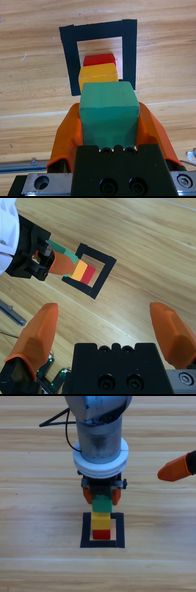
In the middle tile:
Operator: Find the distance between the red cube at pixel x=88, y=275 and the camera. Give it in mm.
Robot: 352
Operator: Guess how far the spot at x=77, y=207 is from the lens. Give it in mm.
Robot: 405
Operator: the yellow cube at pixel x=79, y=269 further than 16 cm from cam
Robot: yes
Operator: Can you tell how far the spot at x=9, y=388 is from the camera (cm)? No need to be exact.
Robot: 7
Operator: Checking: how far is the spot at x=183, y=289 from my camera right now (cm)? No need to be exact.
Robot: 31
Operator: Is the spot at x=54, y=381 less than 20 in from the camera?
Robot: yes
